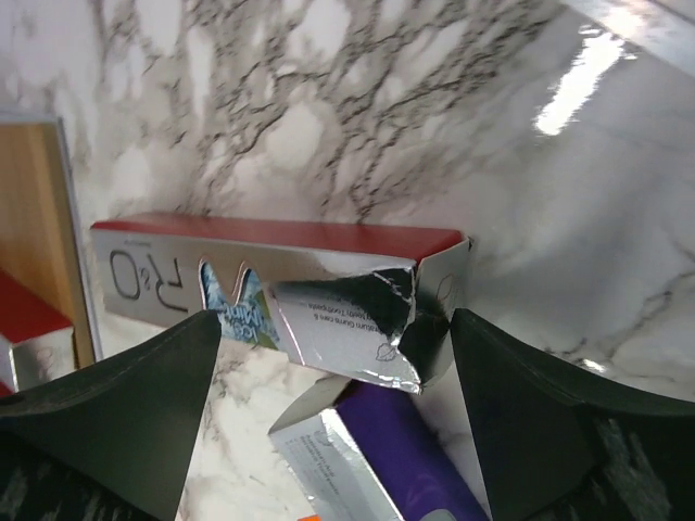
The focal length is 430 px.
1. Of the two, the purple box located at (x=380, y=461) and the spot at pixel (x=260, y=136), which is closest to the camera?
The purple box located at (x=380, y=461)
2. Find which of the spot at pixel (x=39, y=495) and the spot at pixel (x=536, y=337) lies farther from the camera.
The spot at pixel (x=536, y=337)
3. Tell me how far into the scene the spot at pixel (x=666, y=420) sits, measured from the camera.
Approximately 4.8 centimetres
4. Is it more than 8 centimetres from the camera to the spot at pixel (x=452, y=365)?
Yes
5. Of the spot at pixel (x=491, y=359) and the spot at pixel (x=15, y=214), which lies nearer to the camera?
The spot at pixel (x=491, y=359)
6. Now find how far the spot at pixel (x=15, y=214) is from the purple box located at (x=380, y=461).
Approximately 32.9 centimetres
